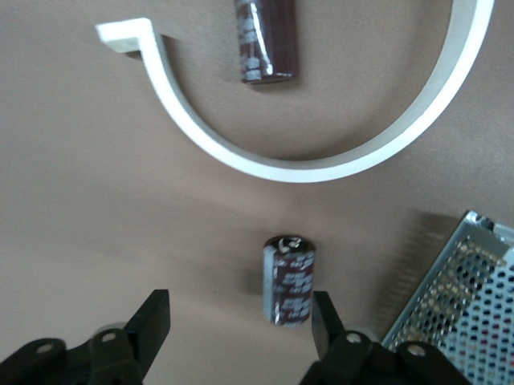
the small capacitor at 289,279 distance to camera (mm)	175
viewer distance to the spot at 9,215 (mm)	203
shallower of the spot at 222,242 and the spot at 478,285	spot at 478,285
